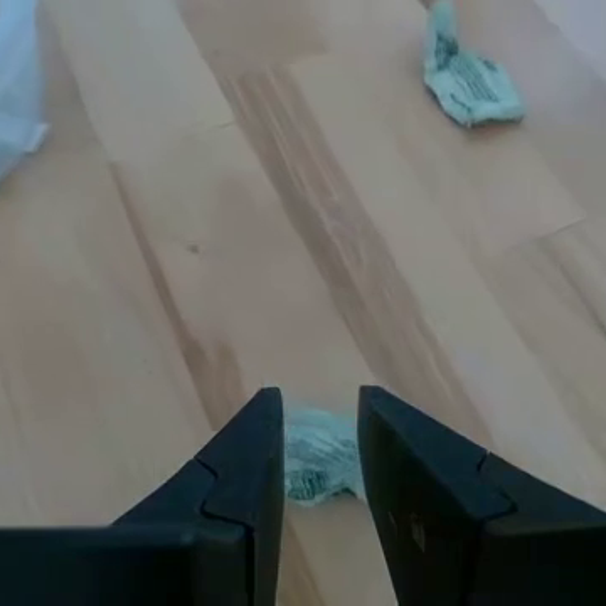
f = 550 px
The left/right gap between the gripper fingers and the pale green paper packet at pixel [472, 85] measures 63 millimeters to the right.
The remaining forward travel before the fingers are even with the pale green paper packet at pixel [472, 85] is 112 millimeters.
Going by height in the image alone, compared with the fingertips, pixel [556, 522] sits lower.
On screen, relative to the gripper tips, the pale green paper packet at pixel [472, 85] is higher.
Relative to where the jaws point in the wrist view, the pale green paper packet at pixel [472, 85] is 64 millimeters up.
